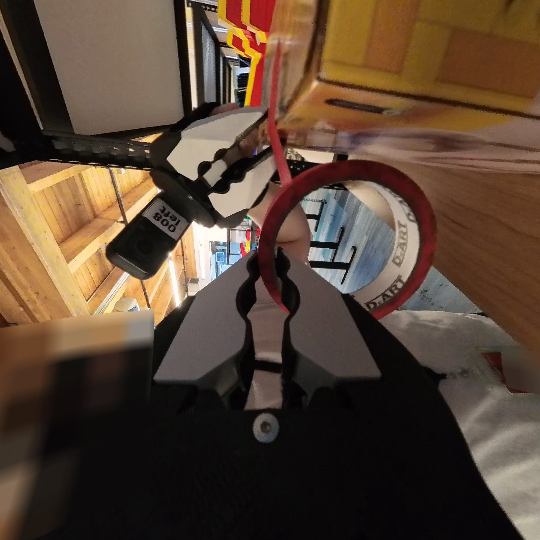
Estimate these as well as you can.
- deeper of the point at <512, 196> and the yellow box seen at <409, 44>: the point at <512, 196>
- farther one between the point at <40, 201> and the point at <385, 215>: the point at <40, 201>
- the point at <360, 70> distance from viewpoint: 0.045 m
- the point at <329, 364> distance from viewpoint: 0.067 m
- the point at <176, 374> range from camera: 0.065 m
- est. distance the point at <176, 374> to the yellow box seen at <409, 44>: 0.093 m
- straight-line distance the point at <40, 201> to the point at <512, 196>: 3.441 m
